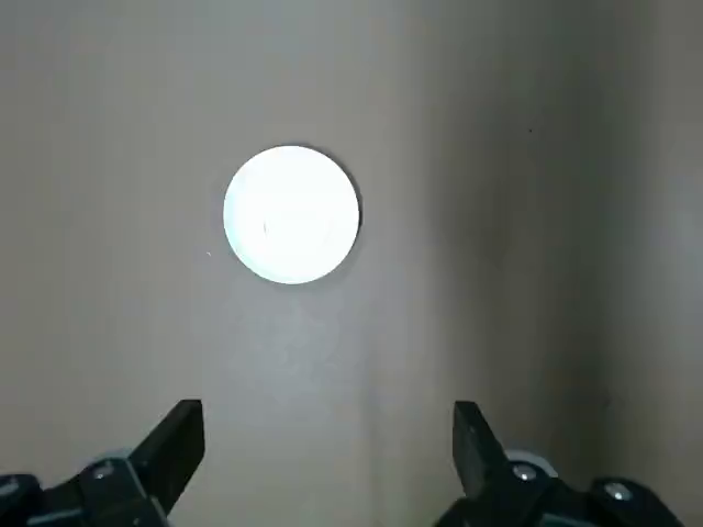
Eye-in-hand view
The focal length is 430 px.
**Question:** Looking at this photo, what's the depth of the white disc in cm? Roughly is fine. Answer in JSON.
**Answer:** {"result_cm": 59}

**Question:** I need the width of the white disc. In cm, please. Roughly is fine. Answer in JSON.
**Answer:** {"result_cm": 19}

